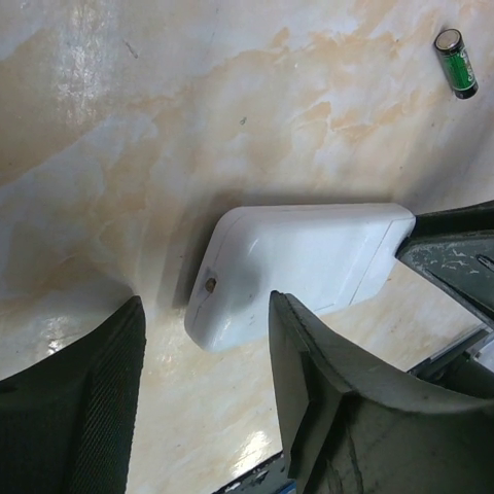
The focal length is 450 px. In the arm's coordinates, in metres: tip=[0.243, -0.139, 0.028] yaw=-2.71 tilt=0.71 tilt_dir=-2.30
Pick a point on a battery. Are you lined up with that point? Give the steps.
Battery: at (450, 45)
Going straight down, the gripper lands at: (211, 302)
Gap right in the picture ≈ 0.125 m
Gap up in the picture ≈ 0.067 m
Picture right, in the arm's axes = (cos(yaw), sin(yaw)) = (cos(-2.71), sin(-2.71)) = (-0.908, -0.418)
Picture up, in the arm's axes = (-sin(yaw), cos(yaw)) = (0.418, -0.908)
Move = gap right * picture right + gap up * picture up = 0.125 * (-0.908, -0.418) + 0.067 * (0.418, -0.908) = (-0.085, -0.113) m
Target = tip + move = (0.243, -0.139) + (-0.085, -0.113) = (0.158, -0.252) m
Distance to move = sqrt((-0.085)^2 + (-0.113)^2) = 0.141 m
Lined up (within 0.02 m)? 0.141 >= 0.02, so no
